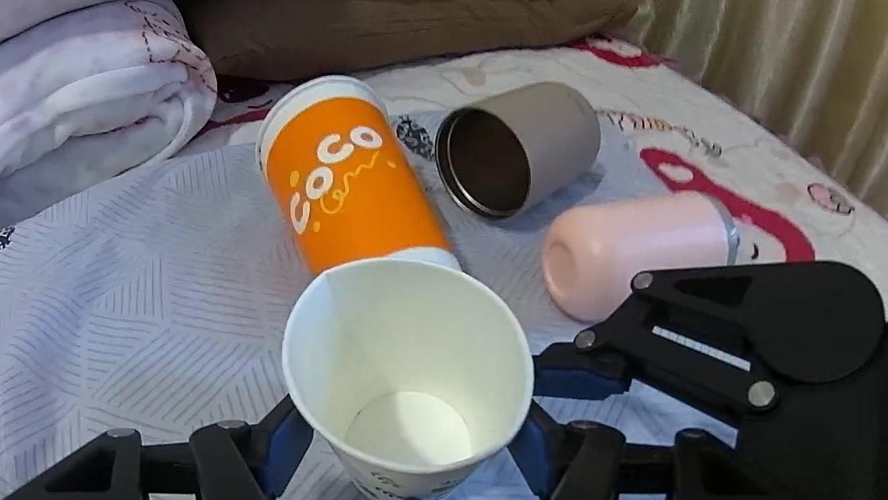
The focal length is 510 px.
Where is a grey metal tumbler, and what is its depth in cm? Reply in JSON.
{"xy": [517, 155], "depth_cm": 27.5}
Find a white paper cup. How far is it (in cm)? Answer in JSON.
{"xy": [408, 366], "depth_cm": 15.7}
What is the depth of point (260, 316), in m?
0.242
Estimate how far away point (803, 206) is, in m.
0.432
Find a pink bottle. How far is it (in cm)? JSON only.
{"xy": [635, 251], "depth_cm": 22.8}
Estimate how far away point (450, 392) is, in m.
0.156
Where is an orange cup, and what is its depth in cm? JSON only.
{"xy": [351, 190], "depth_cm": 21.7}
